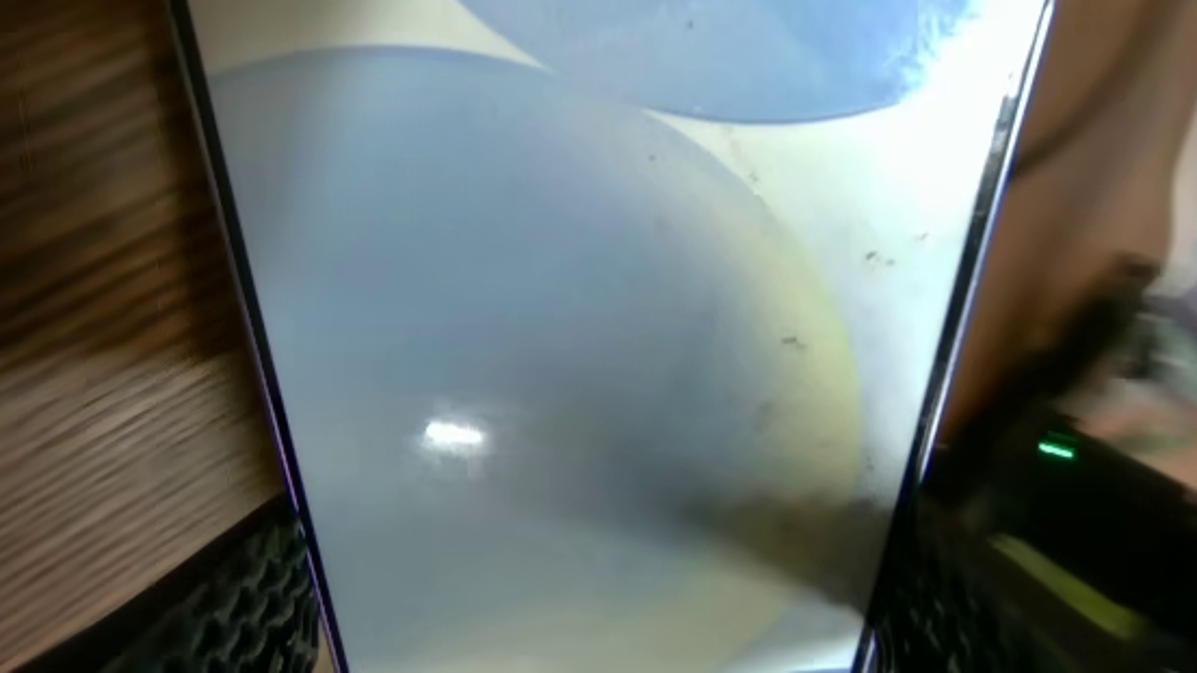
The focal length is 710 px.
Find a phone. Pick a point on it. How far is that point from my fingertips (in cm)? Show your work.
Where the fingertips would meet: pixel (566, 533), depth ≈ 9.5 cm
Phone: pixel (611, 122), depth ≈ 6.7 cm
Ahead = object depth - fingertip depth = 6.7 - 9.5 = -2.8 cm
Right of the fingertips ≈ 0.5 cm
Down from the fingertips ≈ -4.9 cm
Straight-line distance = √(ahead² + right² + down²) = √((-2.8)² + 0.5² + (-4.9)²) = 5.7 cm
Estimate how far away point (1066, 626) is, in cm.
6.3
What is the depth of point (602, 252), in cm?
7.2
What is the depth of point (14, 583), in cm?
10.5
